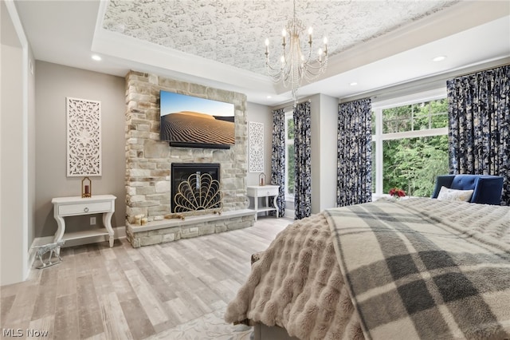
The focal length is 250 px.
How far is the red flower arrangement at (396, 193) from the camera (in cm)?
349.2
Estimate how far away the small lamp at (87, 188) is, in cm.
358.7
